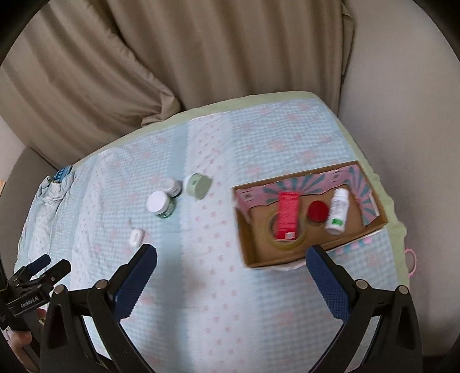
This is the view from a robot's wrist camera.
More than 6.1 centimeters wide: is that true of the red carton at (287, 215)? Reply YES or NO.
NO
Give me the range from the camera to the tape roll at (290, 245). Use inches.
14.5 inches
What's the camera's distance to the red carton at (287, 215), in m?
0.348 meters
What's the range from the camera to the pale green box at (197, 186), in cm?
46.9 centimeters
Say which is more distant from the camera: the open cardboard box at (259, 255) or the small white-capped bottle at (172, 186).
the small white-capped bottle
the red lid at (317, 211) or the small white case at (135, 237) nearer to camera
the red lid
